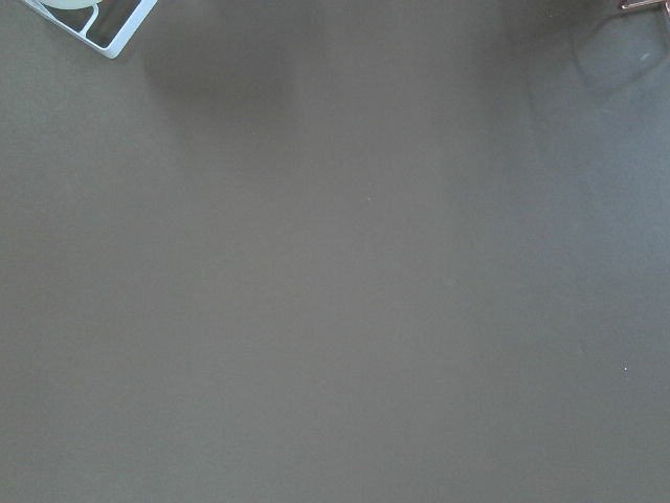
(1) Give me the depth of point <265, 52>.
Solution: 15.0 inches
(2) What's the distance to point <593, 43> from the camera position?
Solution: 15.3 inches
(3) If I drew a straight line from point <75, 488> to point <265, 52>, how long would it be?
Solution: 13.9 inches
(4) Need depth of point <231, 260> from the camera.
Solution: 14.4 inches
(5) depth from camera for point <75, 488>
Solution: 13.6 inches
